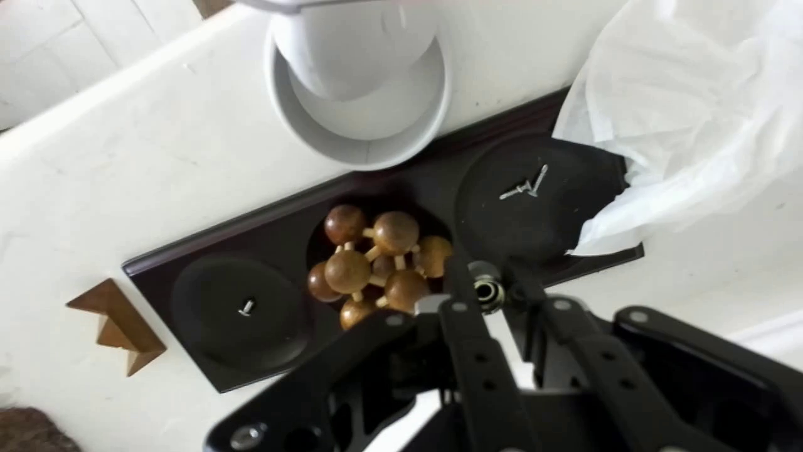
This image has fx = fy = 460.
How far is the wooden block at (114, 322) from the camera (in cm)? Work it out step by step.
Actual span ≈ 6.1 cm
Edge pixels: (88, 290), (147, 363)
Apparent span = √((147 - 88)² + (363 - 290)²) = 94 px
Distance from the camera = focal length · actual span / apparent span = 460 · 6.1 / 94 = 29.9 cm
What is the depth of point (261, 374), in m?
0.32
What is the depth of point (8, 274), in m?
0.30
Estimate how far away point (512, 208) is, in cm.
26.7
